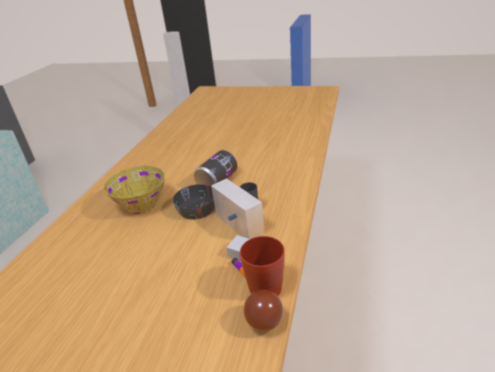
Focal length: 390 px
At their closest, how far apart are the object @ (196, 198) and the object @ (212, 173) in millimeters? Roughly 16 mm
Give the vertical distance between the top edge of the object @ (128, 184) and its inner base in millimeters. Roughly 71 mm
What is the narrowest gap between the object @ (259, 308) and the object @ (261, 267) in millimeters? Roughly 10 mm
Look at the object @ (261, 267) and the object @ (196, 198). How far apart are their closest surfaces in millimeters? Roughly 229 mm
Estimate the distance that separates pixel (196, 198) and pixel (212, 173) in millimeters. Roughly 79 mm
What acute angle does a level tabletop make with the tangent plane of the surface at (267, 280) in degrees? Roughly 85 deg
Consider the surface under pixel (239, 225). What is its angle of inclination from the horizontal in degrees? Roughly 90 deg
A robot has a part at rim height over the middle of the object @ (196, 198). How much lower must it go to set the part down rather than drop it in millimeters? Roughly 34 mm
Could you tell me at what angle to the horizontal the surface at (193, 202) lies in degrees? Roughly 1 deg
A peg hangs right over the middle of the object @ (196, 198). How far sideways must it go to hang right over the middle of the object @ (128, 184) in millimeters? Roughly 148 mm
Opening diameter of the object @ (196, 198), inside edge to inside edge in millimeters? Roughly 105 mm
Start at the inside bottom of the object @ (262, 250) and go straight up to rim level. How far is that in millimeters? Roughly 90 mm
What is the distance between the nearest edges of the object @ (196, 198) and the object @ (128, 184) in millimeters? Roughly 34 mm
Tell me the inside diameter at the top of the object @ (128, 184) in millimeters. Roughly 147 mm
